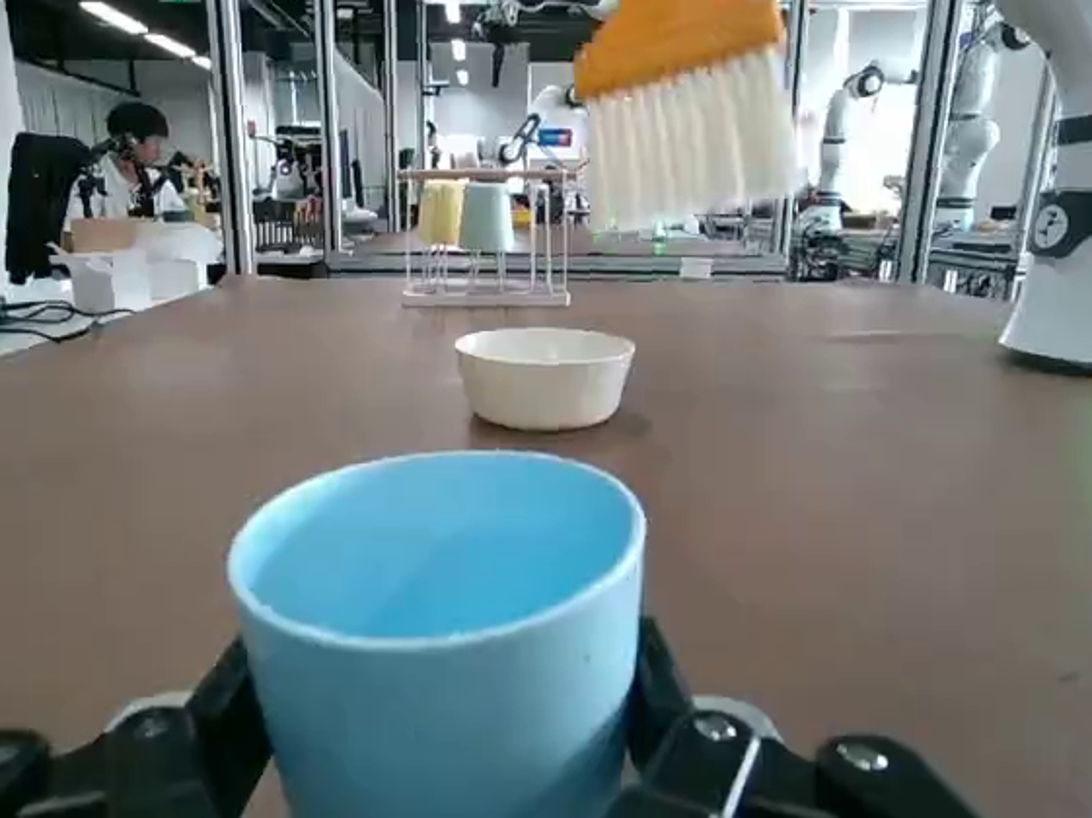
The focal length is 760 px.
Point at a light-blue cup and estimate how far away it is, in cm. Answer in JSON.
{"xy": [438, 604], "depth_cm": 16.1}
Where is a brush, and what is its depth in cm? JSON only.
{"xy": [680, 78], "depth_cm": 32.8}
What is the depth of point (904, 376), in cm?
60.8
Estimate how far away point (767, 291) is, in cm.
116.8
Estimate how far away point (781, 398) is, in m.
0.547
